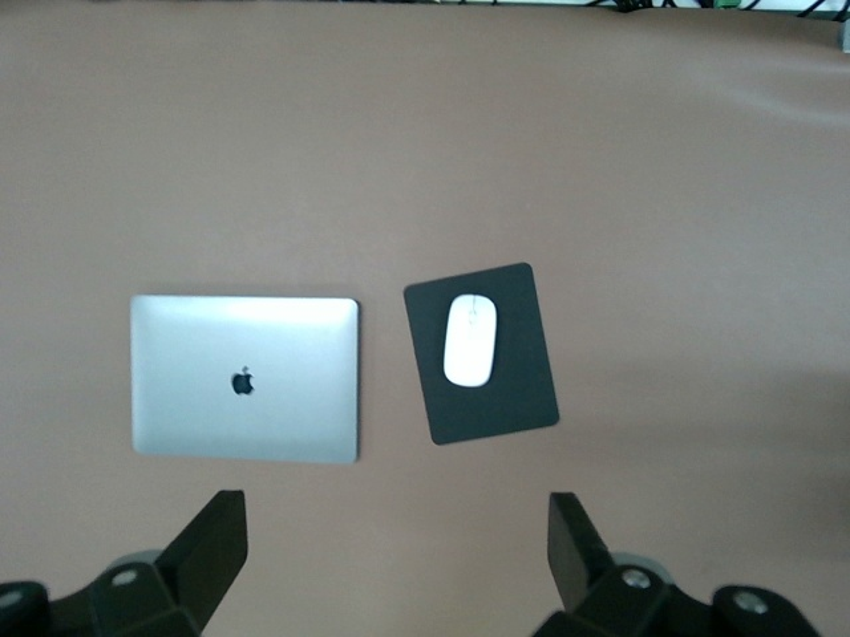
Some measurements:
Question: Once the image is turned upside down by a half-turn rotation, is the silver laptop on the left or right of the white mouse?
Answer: Right

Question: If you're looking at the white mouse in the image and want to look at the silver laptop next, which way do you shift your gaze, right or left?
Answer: Left

